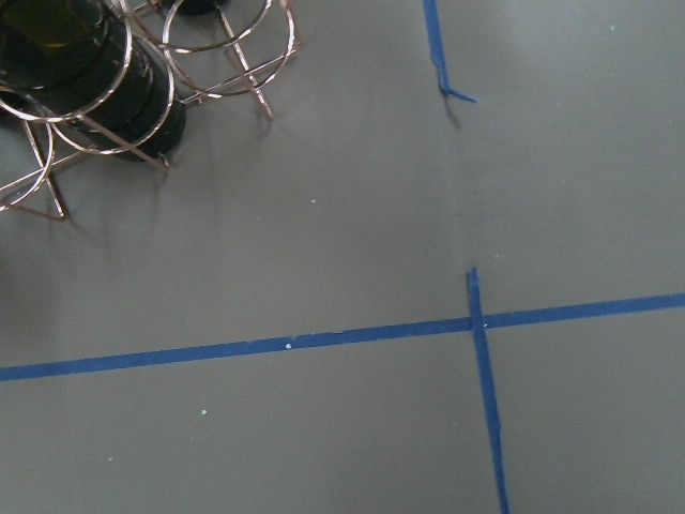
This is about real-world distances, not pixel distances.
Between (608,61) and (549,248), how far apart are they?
0.153 metres

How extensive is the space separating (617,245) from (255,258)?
0.274m

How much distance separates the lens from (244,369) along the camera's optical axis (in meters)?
0.374

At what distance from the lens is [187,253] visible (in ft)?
1.243

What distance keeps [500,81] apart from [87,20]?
0.931ft

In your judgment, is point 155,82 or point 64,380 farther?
point 64,380

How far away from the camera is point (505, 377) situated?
1.221ft

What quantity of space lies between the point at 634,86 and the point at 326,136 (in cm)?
24.0

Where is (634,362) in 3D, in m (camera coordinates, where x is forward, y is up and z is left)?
(0.372, -0.077, -0.218)

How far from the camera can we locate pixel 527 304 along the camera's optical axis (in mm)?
375

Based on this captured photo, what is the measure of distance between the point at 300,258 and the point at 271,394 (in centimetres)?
10.4

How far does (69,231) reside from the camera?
38.1 centimetres

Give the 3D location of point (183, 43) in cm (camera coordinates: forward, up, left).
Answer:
(38.7, 16.9, 12.4)

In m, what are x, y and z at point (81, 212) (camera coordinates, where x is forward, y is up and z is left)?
(0.381, 0.036, 0.200)

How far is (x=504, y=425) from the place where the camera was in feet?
1.215

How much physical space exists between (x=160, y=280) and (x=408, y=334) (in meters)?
0.192

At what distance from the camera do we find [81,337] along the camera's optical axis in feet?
1.235

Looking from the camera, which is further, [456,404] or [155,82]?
[456,404]

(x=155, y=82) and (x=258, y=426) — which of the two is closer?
(x=155, y=82)

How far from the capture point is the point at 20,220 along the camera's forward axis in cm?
38.1

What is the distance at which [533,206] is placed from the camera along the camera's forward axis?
0.378 meters
